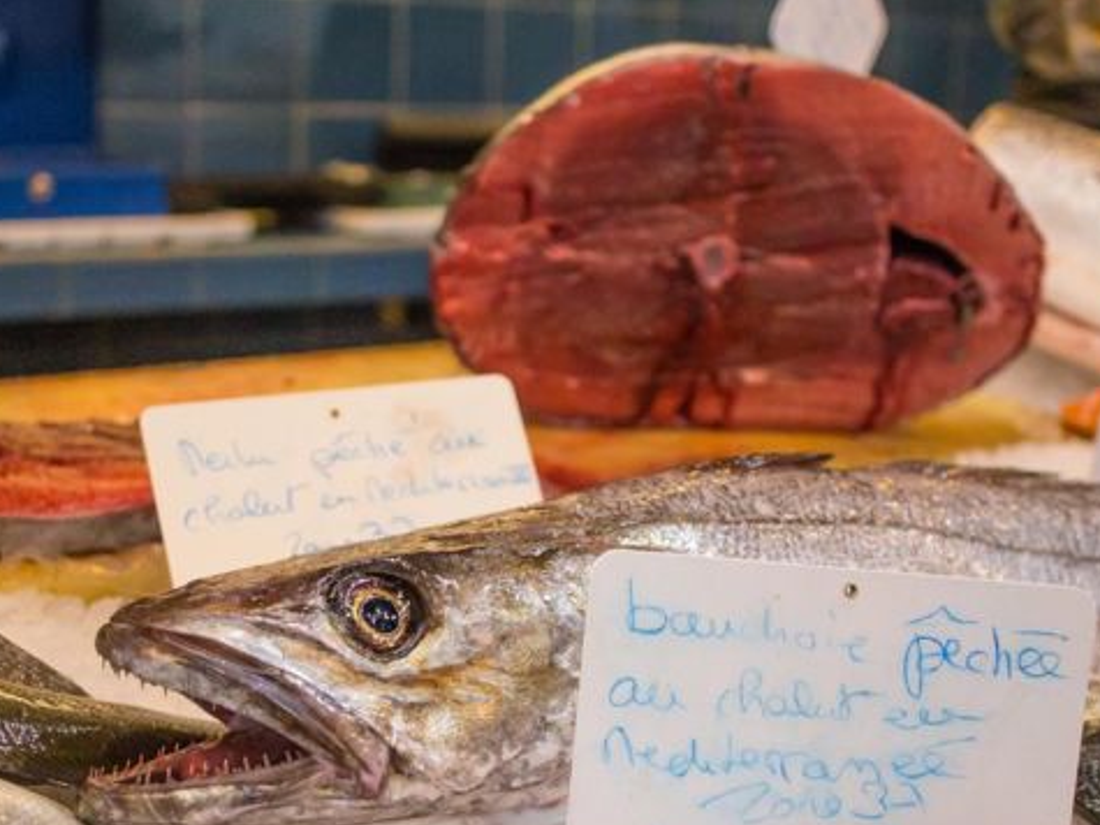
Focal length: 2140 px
How far is the red tuna steak at (732,246) to point (610,170)? Use cm. Answer in JSON.
Answer: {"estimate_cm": 5.6}
How far is point (443,615) to point (302,712)? Use cm. Answer in JSON.
Answer: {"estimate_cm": 4.0}
distance camera point (302,712)
Use cm. Answer in JSON.
Answer: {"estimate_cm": 43.2}
Is point (443,615) farther from the camera than the red tuna steak at (732,246)? Answer in JSON.
Answer: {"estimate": false}
Point (610,170) or point (862,515), farther from camera? Answer in JSON.
Answer: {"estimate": "point (610,170)"}
